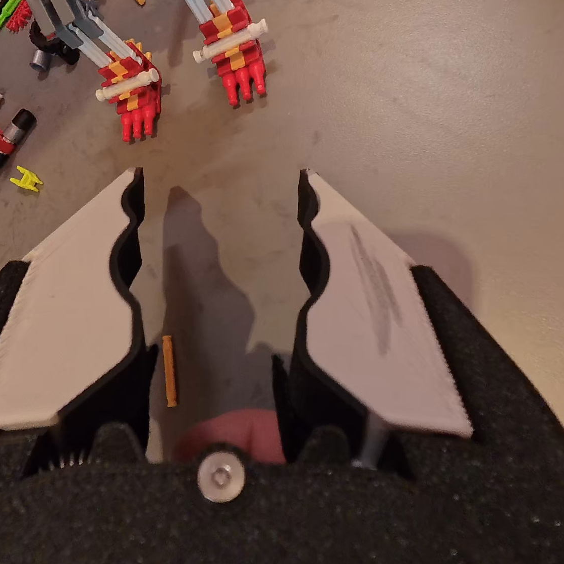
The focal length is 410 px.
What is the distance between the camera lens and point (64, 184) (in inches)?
7.53

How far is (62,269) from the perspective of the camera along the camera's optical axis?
0.276 feet

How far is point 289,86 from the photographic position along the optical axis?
6.35 inches

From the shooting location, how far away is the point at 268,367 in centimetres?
15.0

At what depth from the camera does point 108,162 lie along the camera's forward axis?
0.18 meters

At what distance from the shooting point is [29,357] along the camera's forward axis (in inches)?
2.67

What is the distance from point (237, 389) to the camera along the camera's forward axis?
0.15m

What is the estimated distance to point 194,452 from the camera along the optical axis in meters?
0.15

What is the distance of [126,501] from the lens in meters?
0.05

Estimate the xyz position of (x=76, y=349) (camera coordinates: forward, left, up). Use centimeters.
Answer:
(7.0, 3.7, -1.1)
